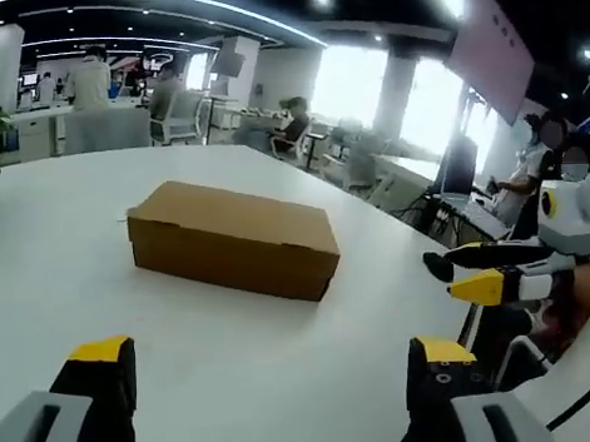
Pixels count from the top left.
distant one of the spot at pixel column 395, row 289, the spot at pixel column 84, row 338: the spot at pixel column 395, row 289
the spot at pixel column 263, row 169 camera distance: 97 centimeters
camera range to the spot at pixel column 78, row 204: 46 centimeters
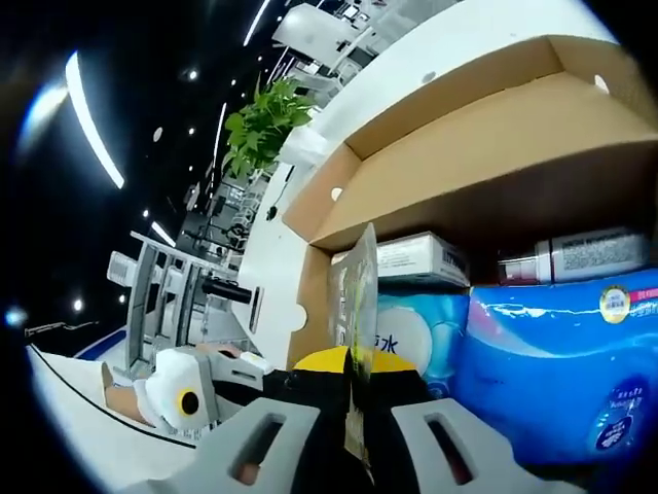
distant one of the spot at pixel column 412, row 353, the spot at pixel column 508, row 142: the spot at pixel column 412, row 353
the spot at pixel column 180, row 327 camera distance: 168 centimeters
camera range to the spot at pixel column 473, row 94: 15 centimeters
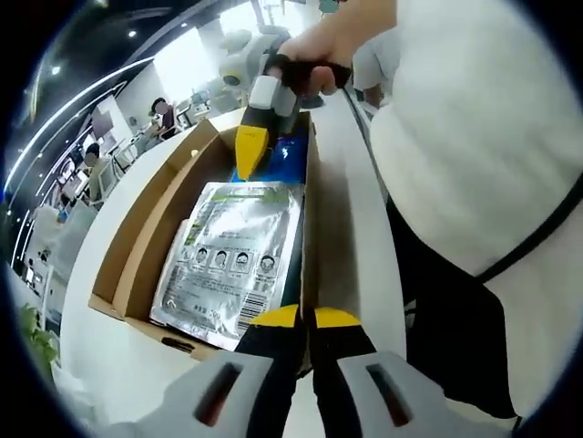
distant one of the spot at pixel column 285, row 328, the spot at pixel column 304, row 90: the spot at pixel column 304, row 90
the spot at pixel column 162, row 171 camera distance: 31 centimeters
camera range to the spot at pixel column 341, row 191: 26 centimeters
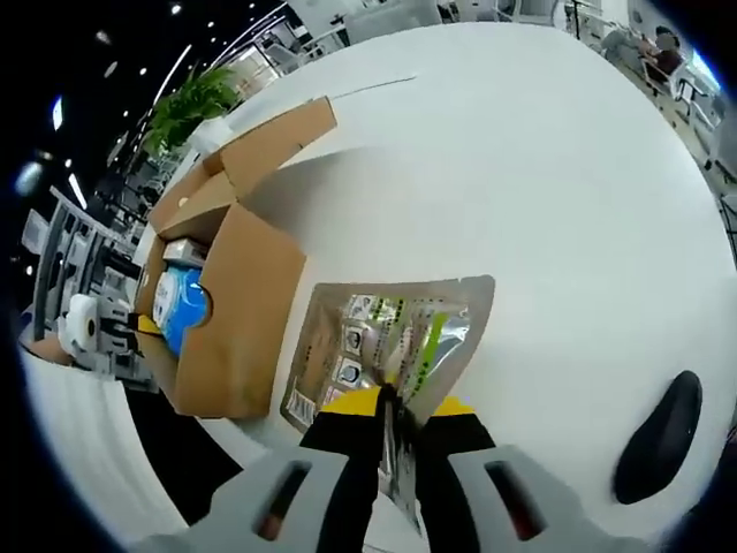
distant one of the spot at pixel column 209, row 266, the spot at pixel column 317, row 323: the spot at pixel column 317, row 323
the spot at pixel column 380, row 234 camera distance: 20 centimeters
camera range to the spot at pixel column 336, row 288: 19 centimeters
